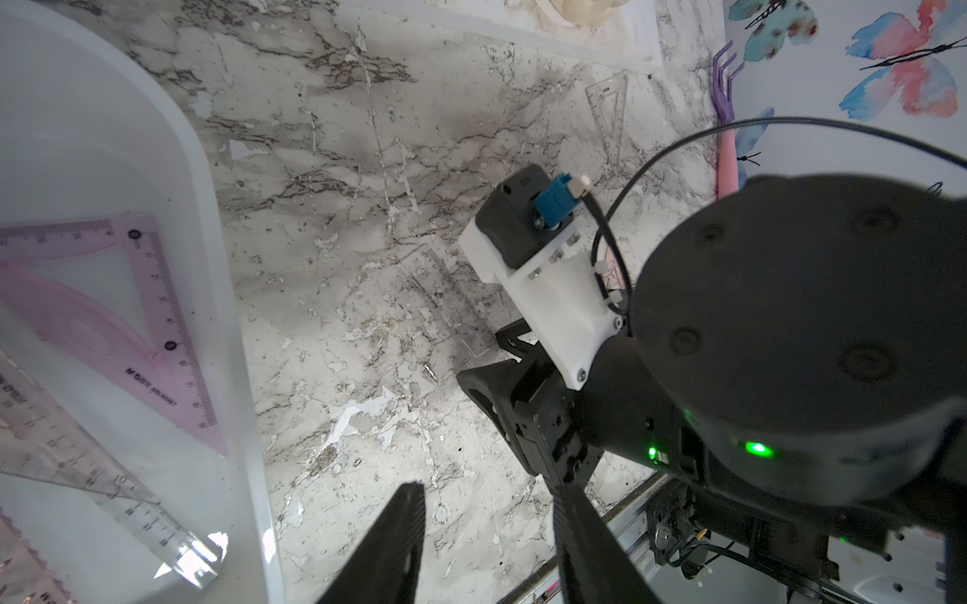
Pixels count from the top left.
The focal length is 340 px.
- Still short of the loose straight ruler near (445, 293) after the jaws advance 0.2 metres straight ahead? Reply YES or NO.
= NO.
- How far away does the pink set square near (162, 334) sit from the point where this was shot? In metres, please. Digits only.
= 0.163
- Gripper needs to go left or right to reach the pink set square near (162, 334)?
= left
- Along the direction of approach, how far does the loose set square near (610, 115) lie ahead of the tips? In metres, please. Digits only.
= 0.354
- Please say if the loose set square near (610, 115) is on the left or right of the tool.
= right
- how much do we shift the wrist sideways to center the fingers on the loose straight ruler near (445, 293)
In metres, please. Digits only. Count right as positive.
= -0.031
